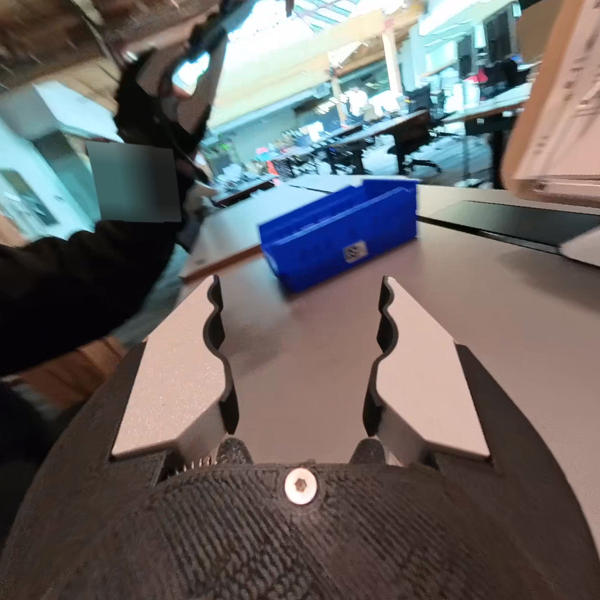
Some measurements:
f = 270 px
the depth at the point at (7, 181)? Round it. roughly 3.4 metres
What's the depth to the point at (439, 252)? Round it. roughly 0.4 metres
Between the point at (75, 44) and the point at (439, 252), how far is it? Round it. roughly 5.8 metres
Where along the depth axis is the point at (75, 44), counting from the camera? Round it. roughly 3.7 metres
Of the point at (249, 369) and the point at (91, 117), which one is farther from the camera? the point at (91, 117)
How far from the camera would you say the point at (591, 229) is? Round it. roughly 0.4 metres
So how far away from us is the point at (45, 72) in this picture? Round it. roughly 3.8 metres
